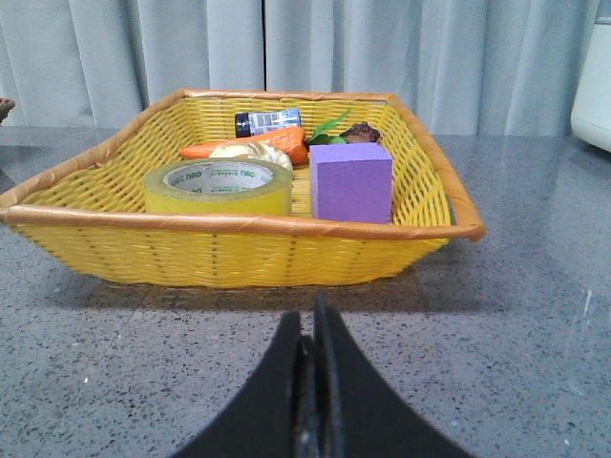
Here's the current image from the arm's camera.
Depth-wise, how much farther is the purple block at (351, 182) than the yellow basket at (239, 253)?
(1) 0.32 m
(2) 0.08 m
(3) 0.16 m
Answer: (2) 0.08 m
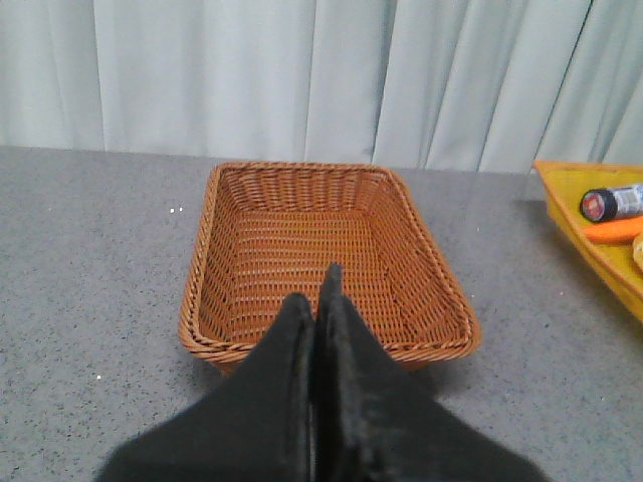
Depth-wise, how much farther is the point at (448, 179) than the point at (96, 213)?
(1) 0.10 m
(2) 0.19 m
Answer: (2) 0.19 m
